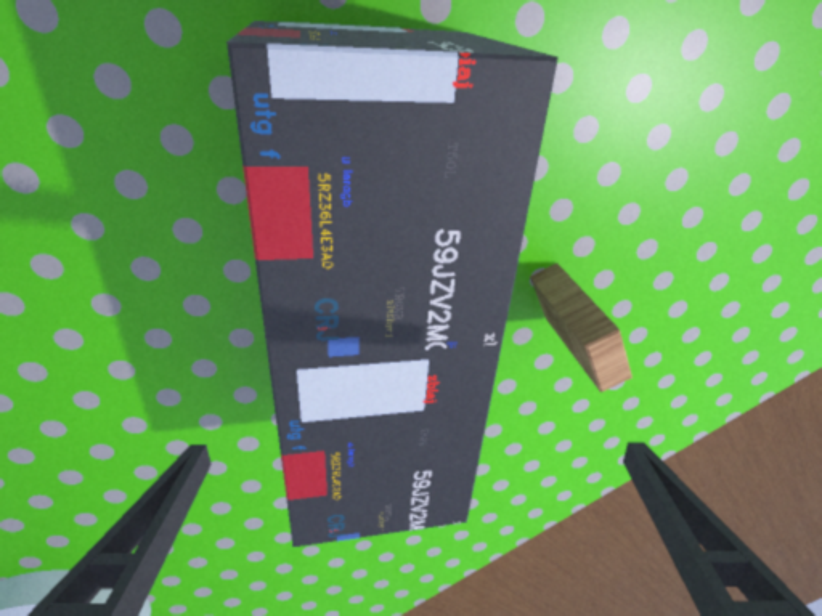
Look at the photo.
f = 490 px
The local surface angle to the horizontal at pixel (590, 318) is 90°.
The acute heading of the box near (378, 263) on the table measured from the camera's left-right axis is 87°.
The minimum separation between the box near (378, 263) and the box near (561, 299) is 3.9 centimetres.
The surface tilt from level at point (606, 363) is 0°.
